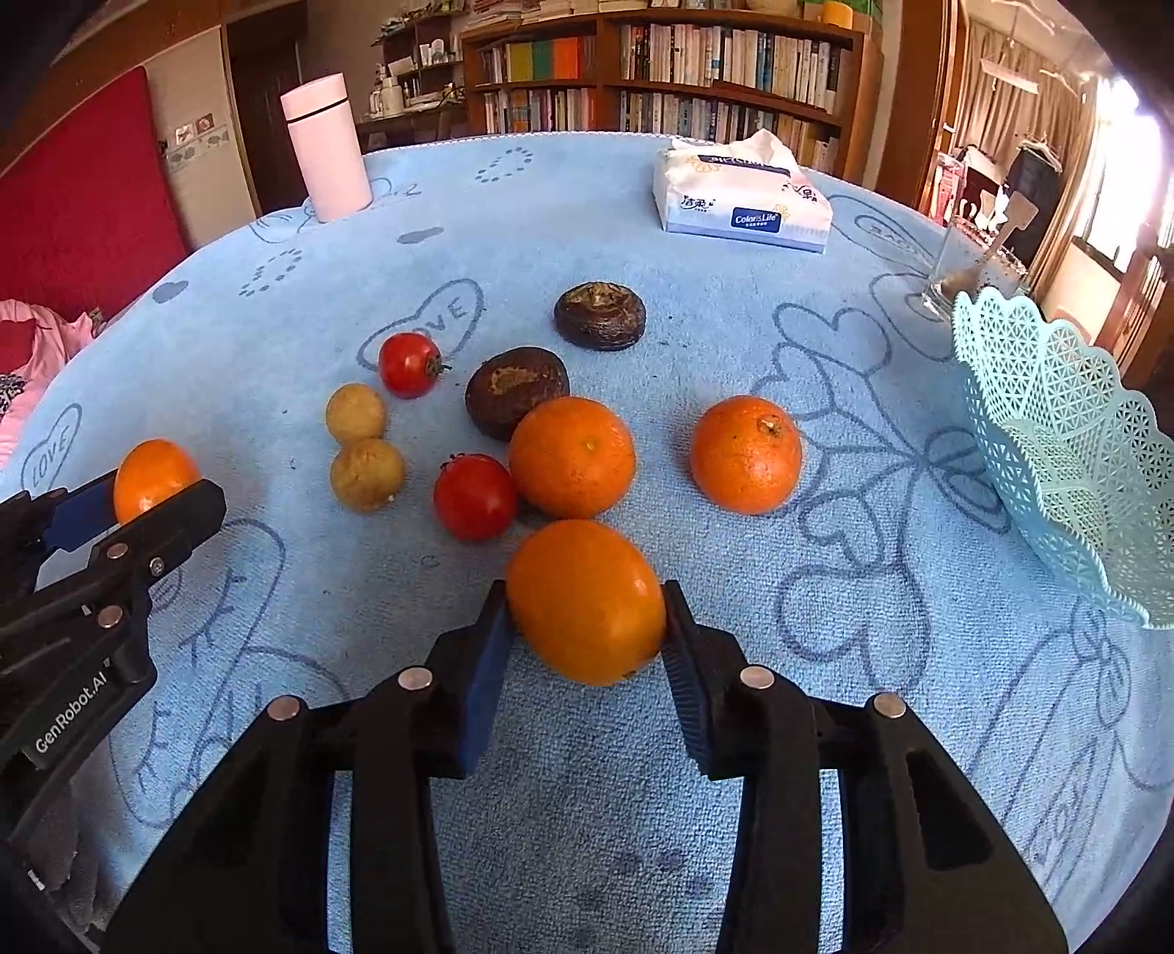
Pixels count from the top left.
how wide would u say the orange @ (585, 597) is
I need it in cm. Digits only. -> 3.5
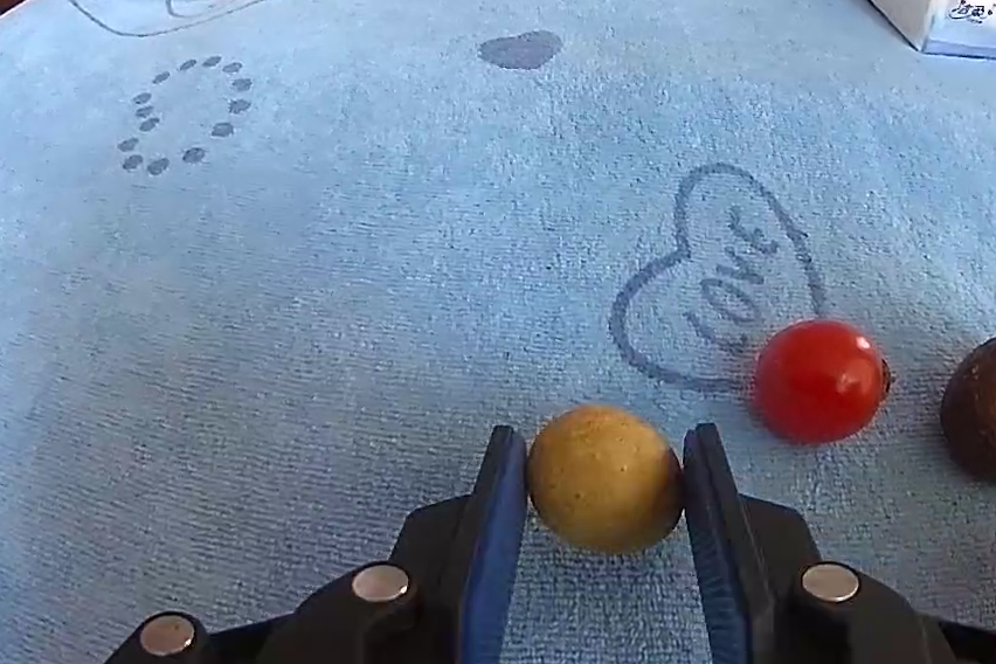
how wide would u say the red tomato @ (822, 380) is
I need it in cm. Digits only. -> 2.9
